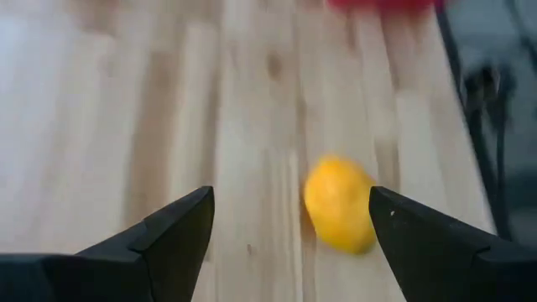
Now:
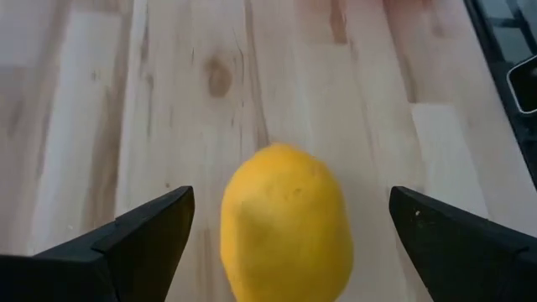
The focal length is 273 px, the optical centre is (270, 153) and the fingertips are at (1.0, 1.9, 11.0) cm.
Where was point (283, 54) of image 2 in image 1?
[314, 53]
